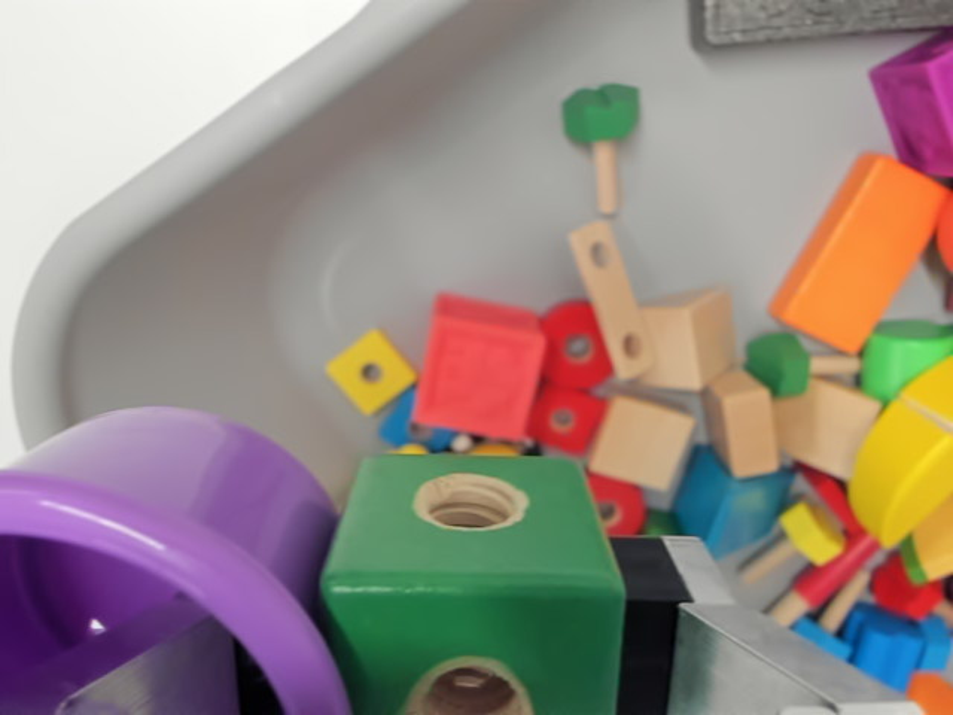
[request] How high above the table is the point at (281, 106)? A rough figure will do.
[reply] 117 millimeters
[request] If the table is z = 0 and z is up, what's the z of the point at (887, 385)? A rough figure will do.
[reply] 30 millimeters
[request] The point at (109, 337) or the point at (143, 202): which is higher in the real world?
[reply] The point at (143, 202)
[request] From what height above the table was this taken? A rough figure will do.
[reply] 394 millimeters
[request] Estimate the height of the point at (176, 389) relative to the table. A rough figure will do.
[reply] 62 millimeters
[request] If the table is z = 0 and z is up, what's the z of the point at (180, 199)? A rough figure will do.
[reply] 112 millimeters
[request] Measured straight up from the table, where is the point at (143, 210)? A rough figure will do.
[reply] 114 millimeters
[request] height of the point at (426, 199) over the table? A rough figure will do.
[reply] 0 millimeters
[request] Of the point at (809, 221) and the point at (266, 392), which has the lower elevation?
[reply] The point at (809, 221)
